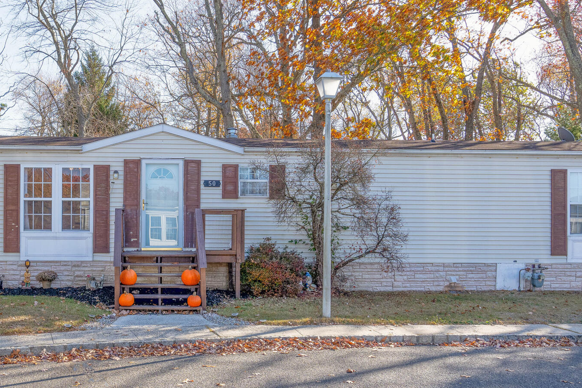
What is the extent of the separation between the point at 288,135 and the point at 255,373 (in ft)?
45.7

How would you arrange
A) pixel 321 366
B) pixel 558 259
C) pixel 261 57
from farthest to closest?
1. pixel 261 57
2. pixel 558 259
3. pixel 321 366

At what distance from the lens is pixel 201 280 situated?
1035cm

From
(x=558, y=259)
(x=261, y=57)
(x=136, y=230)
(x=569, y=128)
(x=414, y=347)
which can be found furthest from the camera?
(x=569, y=128)

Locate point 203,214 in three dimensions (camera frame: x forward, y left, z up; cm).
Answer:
(1126, 166, -37)

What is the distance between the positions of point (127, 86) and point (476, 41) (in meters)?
14.5

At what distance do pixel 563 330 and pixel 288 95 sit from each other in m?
11.4

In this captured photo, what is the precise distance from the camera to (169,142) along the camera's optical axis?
40.5 ft

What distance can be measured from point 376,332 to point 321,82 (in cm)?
359

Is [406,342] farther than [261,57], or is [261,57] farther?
[261,57]

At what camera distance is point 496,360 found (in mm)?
7741

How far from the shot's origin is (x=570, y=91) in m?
29.1

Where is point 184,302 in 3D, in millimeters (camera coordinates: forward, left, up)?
(10642, 1905, -1925)

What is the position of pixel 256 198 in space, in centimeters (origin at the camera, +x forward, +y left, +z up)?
(1292, 79, -9)

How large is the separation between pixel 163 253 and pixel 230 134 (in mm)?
4036

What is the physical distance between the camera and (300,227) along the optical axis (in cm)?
1259

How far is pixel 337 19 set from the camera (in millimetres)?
18847

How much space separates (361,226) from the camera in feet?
42.3

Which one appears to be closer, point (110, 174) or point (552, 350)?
point (552, 350)

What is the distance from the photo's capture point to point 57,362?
6546 millimetres

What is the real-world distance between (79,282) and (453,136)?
70.8 feet

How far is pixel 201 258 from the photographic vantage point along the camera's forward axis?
34.5 feet

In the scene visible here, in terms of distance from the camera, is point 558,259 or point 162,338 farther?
point 558,259
